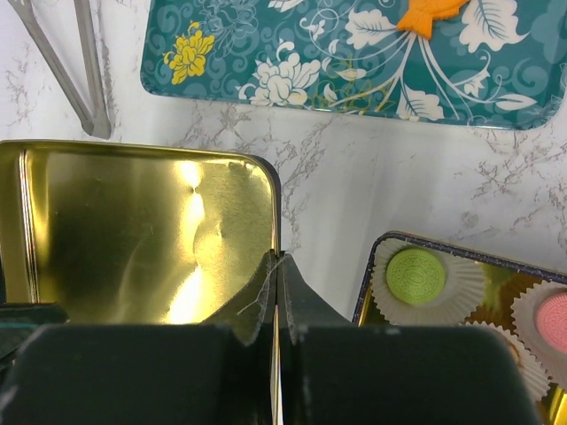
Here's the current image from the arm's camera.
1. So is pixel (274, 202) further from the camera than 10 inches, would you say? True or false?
False
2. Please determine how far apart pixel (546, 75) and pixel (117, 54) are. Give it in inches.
16.5
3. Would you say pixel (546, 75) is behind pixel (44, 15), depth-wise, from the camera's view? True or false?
False
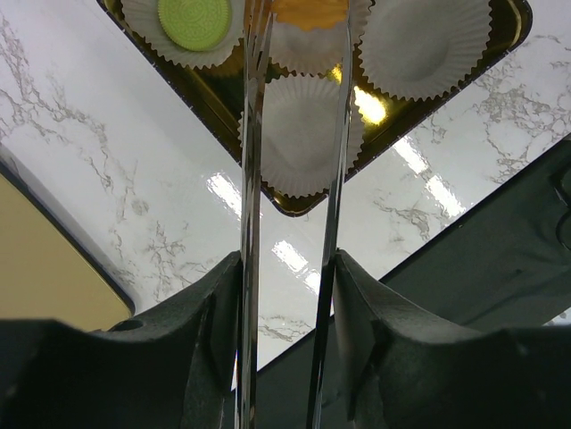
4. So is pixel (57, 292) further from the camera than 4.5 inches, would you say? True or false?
True
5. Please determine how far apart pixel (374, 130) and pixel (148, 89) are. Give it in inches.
6.2
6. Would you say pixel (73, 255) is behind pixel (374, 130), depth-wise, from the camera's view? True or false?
True
